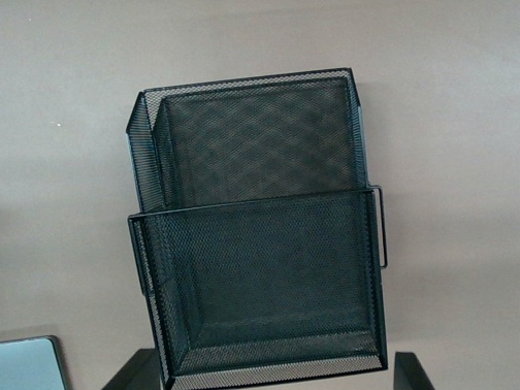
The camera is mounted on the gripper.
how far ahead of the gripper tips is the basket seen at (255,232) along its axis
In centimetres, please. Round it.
Roughly 39 cm.
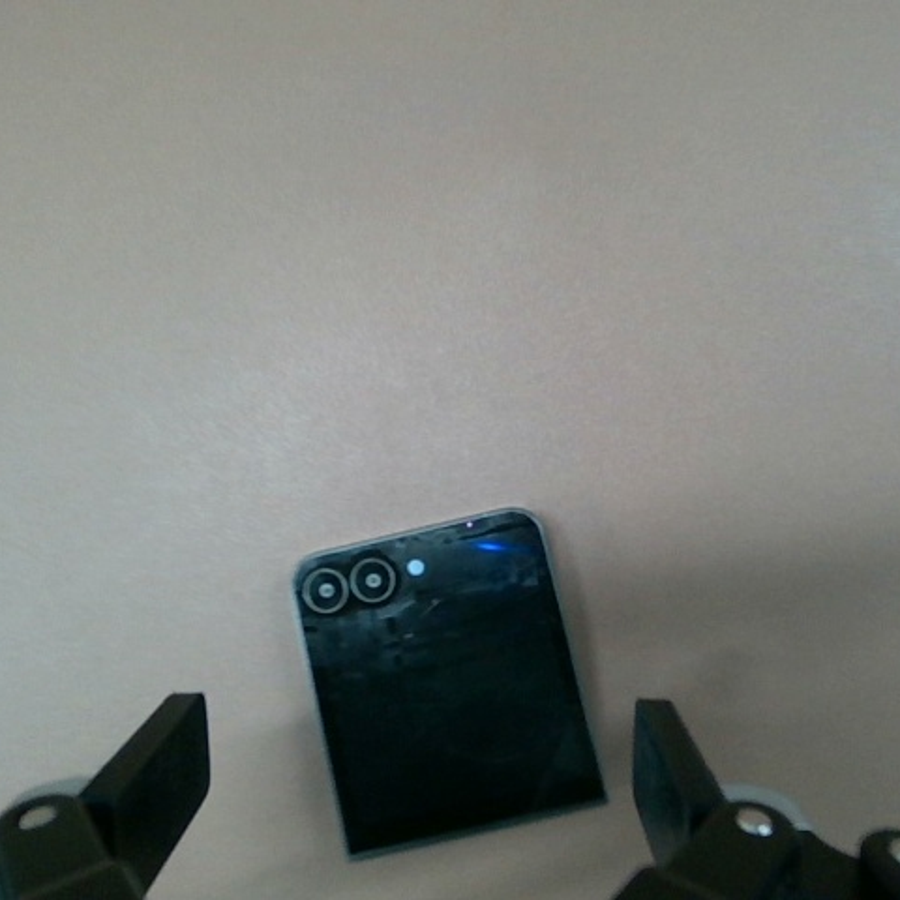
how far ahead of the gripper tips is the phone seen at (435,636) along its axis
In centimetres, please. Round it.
Roughly 4 cm.
